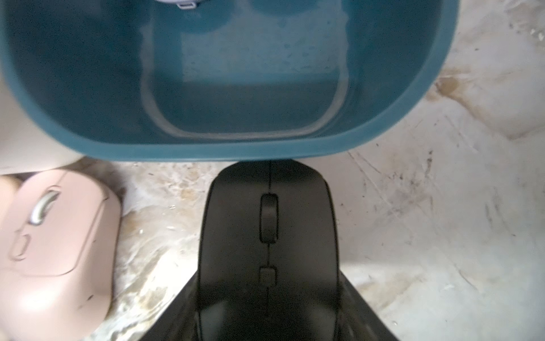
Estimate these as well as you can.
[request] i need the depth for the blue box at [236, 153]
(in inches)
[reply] Looks like 2.6 in.
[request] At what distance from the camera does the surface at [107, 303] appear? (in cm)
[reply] 13.1 cm, roughly.
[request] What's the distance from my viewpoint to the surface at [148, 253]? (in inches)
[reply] 5.4 in from the camera.
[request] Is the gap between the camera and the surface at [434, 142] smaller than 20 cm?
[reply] yes
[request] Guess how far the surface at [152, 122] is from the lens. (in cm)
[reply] The depth is 12.4 cm.
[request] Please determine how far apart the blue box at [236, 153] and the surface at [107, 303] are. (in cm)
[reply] Just about 14.9 cm.
